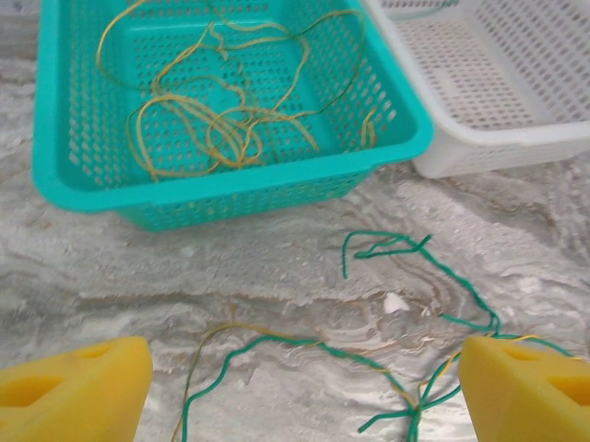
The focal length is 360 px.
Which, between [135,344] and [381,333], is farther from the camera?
[381,333]

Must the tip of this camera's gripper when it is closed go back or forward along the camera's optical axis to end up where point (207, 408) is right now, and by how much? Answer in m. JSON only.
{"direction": "forward", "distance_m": 0.156}

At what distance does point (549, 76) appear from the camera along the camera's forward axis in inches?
16.67

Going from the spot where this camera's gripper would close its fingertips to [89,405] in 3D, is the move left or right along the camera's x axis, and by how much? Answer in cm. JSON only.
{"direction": "left", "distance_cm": 4.2}

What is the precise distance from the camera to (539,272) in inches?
13.17

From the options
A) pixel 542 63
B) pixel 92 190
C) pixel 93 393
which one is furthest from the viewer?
pixel 542 63

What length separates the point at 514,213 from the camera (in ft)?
1.198

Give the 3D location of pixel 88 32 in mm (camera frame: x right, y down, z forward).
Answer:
(-189, -170, 321)

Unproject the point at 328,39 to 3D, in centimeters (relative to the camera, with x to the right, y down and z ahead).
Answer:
(3.0, -18.6, 36.6)

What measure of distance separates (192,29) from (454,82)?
1.082ft

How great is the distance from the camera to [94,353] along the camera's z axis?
0.264 ft

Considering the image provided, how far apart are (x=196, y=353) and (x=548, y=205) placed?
37.3cm

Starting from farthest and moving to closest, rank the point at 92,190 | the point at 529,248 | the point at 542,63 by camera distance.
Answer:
1. the point at 542,63
2. the point at 529,248
3. the point at 92,190

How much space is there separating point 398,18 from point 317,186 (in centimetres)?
35.4

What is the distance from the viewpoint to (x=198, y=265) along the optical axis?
29.9 cm

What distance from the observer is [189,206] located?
0.261 m

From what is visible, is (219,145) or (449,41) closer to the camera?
(219,145)

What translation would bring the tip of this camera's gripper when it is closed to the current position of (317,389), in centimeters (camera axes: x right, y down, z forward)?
(1.2, 8.8, 17.0)

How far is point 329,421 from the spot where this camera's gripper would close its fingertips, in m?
0.193

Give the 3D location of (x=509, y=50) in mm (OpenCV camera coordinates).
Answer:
(274, -224, 467)

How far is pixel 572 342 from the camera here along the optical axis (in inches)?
11.98

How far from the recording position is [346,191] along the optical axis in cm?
32.6

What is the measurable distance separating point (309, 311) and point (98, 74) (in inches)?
10.86

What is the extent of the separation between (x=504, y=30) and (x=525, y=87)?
8.6cm

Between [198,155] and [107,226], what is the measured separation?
105 millimetres

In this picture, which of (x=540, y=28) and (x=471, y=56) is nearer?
(x=540, y=28)

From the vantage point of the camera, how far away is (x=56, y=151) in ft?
0.708
